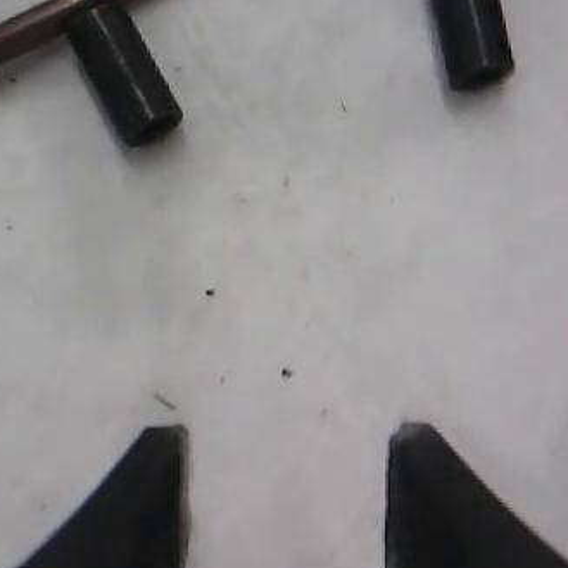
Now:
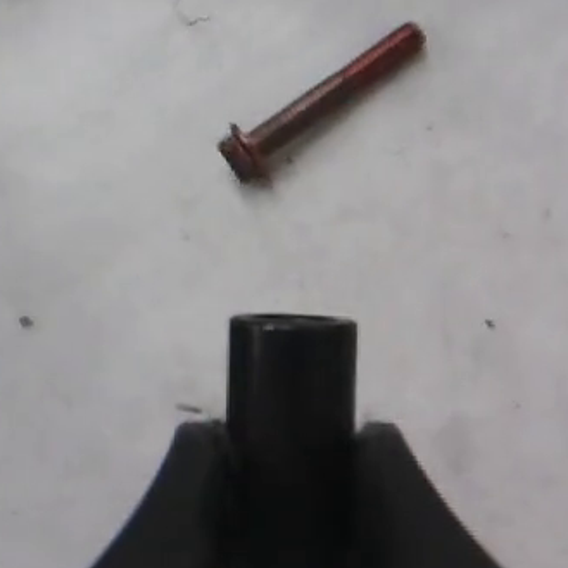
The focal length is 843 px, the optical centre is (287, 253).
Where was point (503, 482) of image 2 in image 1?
[201, 461]
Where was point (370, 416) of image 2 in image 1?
[69, 382]
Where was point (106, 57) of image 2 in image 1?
out of view
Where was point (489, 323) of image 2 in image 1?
[209, 293]
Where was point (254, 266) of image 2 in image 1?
out of view
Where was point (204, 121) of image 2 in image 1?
out of view
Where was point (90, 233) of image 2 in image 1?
out of view
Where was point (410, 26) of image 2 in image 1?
out of view
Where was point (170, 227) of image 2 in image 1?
out of view
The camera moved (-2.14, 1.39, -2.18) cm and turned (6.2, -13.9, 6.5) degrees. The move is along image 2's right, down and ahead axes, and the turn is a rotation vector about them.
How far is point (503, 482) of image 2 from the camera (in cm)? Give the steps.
Match in image 1: (201, 461)
Lens distortion: small
With the camera's turn undone = (201, 461) rotated by (-6.2, 13.9, -6.5) degrees = (438, 560)
Shift in y = 560 − 482 = 78 px
Pixels from centre = 560 − 253 = 307 px
Depth = (focal length × move down − pixels from centre × move ahead) / shift = (843 × 1.39 − 307 × (-2.18)) / 78 = (1171.77 − (-669.26)) / 78 = 1841.03 / 78 = 23.6 cm
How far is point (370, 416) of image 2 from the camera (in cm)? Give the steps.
Match in image 1: (69, 382)
Lens distortion: small
With the camera's turn undone = (69, 382) rotated by (-6.2, 13.9, -6.5) degrees = (296, 485)
Shift in x = 296 − 370 = -74 px
Pixels from centre = 296 − 287 = 9 px
Depth = (focal length × move right − pixels from centre × move ahead) / shift = (843 × (-2.14) − 9 × (-2.18)) / (-74) = (-1804.02 − (-19.62)) / (-74) = -1784.4 / (-74) = 24.1 cm
